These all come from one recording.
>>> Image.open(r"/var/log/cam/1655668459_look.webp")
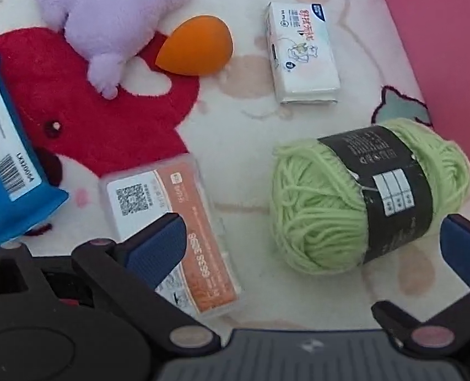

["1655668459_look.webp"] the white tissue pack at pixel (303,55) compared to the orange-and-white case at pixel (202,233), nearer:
The orange-and-white case.
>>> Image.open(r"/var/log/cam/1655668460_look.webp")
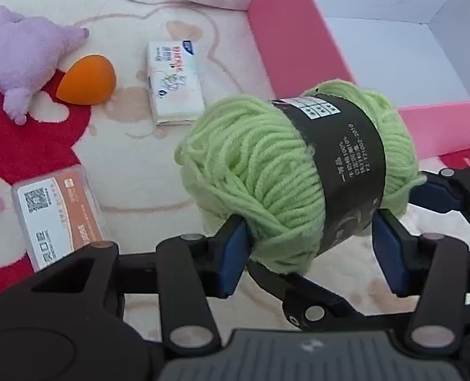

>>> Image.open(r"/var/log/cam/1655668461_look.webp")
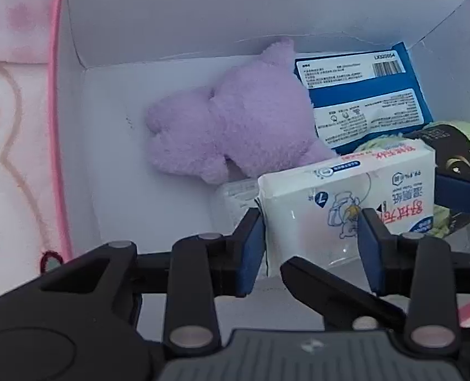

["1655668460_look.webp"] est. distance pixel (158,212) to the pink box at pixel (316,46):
7 in.
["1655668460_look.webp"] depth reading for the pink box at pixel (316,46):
12 in.
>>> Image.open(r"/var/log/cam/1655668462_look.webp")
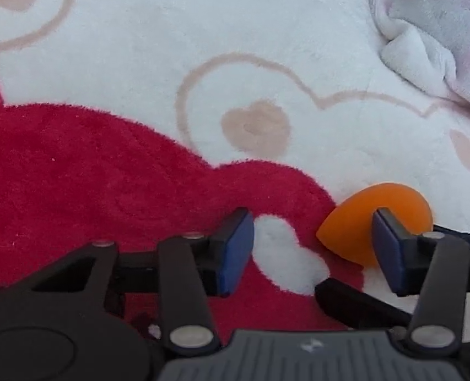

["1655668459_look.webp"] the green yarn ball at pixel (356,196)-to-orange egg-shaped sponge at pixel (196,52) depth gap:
3 in.
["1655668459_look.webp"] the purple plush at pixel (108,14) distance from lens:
9 in.
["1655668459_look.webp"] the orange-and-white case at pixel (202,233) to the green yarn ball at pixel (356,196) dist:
3 in.
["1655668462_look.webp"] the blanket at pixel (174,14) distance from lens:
7 in.
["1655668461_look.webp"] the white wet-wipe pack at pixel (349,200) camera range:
6 in.
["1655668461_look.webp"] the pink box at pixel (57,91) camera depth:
6 in.
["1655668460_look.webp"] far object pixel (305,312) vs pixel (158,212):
Pixel (158,212).
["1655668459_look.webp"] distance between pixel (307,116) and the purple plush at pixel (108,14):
6 in.
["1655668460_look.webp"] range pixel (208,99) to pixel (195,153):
9 in.
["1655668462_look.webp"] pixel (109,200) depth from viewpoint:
6 in.
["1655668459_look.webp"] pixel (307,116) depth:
11 in.
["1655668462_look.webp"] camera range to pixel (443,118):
10 in.
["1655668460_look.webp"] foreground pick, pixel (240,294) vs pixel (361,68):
Pixel (240,294).
